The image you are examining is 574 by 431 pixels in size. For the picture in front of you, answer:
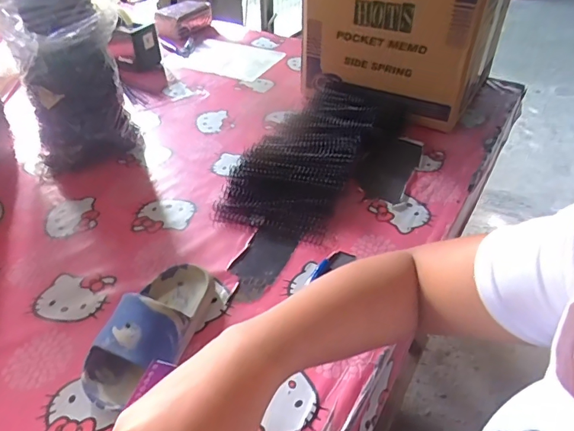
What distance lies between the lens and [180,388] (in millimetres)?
247

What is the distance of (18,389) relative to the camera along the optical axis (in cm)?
43.6

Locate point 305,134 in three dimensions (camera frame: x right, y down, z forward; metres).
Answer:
(0.031, -0.131, 0.729)

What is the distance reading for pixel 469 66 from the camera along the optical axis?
0.80 metres

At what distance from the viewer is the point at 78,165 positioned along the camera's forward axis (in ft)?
2.22

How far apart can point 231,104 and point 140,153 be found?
225mm

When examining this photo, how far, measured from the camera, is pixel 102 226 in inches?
24.27

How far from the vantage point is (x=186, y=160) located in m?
0.72

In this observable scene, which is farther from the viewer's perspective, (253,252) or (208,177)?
(208,177)

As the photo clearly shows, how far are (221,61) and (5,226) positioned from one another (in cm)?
69.1

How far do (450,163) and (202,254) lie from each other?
0.42 metres

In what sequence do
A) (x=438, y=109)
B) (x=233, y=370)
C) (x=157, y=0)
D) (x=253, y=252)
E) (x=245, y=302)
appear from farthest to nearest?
1. (x=157, y=0)
2. (x=438, y=109)
3. (x=253, y=252)
4. (x=245, y=302)
5. (x=233, y=370)

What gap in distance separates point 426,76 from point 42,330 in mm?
711

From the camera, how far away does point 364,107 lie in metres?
0.76

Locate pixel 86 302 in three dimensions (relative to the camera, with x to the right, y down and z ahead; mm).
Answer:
(-228, 99, 511)

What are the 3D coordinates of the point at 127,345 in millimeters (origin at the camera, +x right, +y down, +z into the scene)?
(-150, 122, 422)

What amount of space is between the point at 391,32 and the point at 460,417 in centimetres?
114.2

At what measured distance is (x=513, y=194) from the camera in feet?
7.12

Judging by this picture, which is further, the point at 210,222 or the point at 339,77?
the point at 339,77

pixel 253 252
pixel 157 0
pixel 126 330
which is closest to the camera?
pixel 126 330

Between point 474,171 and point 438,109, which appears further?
point 438,109

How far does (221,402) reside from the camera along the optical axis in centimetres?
24.0

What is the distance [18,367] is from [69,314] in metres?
0.07
